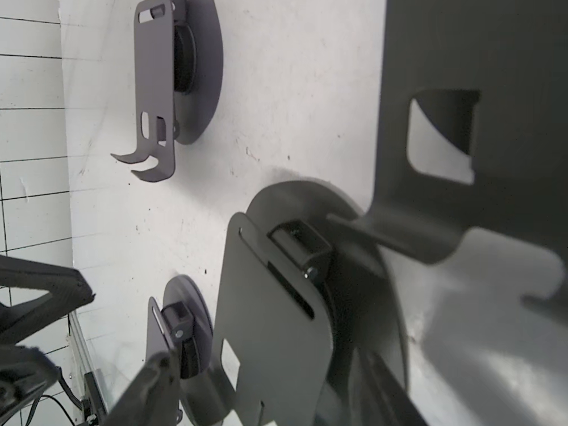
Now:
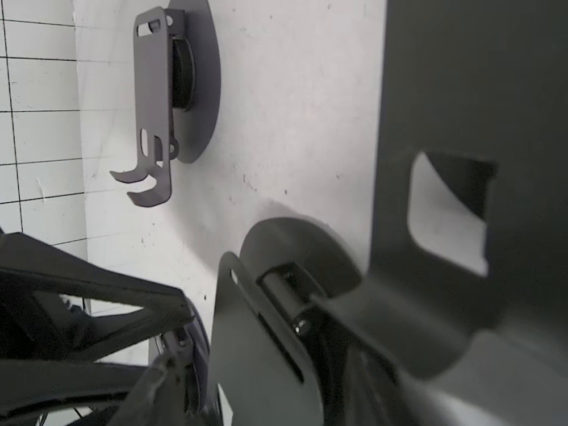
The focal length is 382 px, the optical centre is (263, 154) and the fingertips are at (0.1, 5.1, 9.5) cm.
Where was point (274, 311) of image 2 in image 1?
[284, 258]
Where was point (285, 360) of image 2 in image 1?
[296, 301]
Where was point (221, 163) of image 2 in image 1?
[223, 140]
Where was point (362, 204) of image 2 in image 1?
[363, 158]
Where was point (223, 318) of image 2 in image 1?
[231, 276]
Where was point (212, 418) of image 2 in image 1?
[217, 373]
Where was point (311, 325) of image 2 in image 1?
[318, 272]
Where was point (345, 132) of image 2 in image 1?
[346, 95]
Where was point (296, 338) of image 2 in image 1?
[306, 280]
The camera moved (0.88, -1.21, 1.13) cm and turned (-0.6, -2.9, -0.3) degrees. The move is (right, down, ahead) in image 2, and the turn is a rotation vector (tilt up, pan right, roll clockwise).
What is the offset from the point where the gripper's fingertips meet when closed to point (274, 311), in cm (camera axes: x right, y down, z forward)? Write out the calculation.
Match in image 1: (284, 258)
Lens distortion: small
With the camera's turn undone = (284, 258) rotated by (0.6, 2.9, 0.3) degrees = (303, 254)
Disparity in y = 254 - 311 = -57 px
Pixels from centre = 254 - 154 = 100 px
Depth = (focal length * move down - pixels from centre * move ahead) / disparity = (382 * (-1.21) - 100 * 1.13) / (-57) = (-462.22 - 113) / (-57) = -575.22 / (-57) = 10.1 cm
Right of the camera ~ 0.3 cm
Down from the camera ~ 3.9 cm
Offset = (right, down, depth) - fingertips = (0.3, 3.9, 10.1) - (0.1, 5.1, 9.5) = (0.2, -1.2, 0.6) cm
Is that point where the fingertips would close? maybe
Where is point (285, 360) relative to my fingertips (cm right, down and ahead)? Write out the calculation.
Match in image 1: (296, 301)
Lens distortion: small
With the camera's turn undone = (296, 301) rotated by (0.6, 2.9, 0.3) degrees = (315, 297)
Disparity in y = 297 - 360 = -63 px
Pixels from centre = 297 - 154 = 143 px
Depth = (focal length * move down - pixels from centre * move ahead) / disparity = (382 * (-1.21) - 143 * 1.13) / (-63) = (-462.22 - 161.59) / (-63) = -623.81 / (-63) = 9.9 cm
Right of the camera ~ 0.6 cm
Down from the camera ~ 5.0 cm
Offset = (right, down, depth) - fingertips = (0.6, 5.0, 9.9) - (0.1, 5.1, 9.5) = (0.5, -0.1, 0.4) cm
Is that point where the fingertips would close? yes
